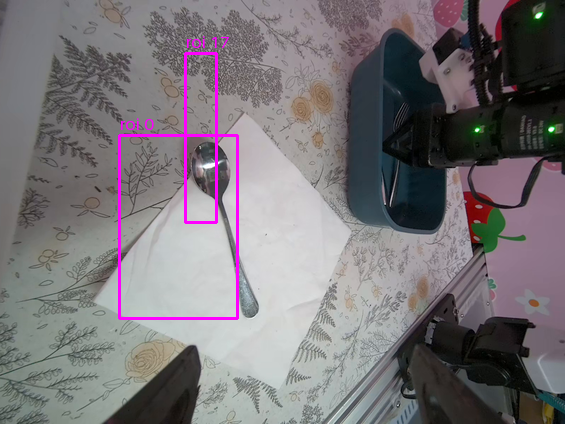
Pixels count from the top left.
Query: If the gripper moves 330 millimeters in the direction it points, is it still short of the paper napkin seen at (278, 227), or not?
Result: no
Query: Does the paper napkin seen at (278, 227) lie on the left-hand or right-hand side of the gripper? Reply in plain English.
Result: Looks like left.
